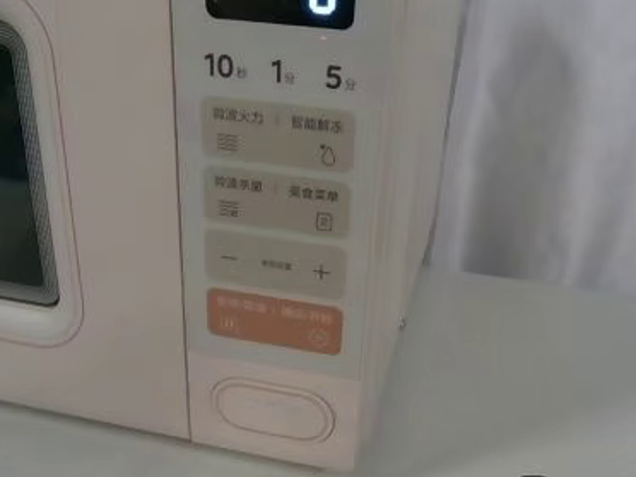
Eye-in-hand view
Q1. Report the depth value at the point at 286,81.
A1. Roughly 243 millimetres

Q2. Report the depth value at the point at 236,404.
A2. Roughly 306 millimetres

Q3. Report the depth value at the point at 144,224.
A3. Roughly 281 millimetres

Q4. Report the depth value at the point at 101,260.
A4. Roughly 295 millimetres

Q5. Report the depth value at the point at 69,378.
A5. Roughly 329 millimetres

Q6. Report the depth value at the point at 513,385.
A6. Roughly 401 millimetres

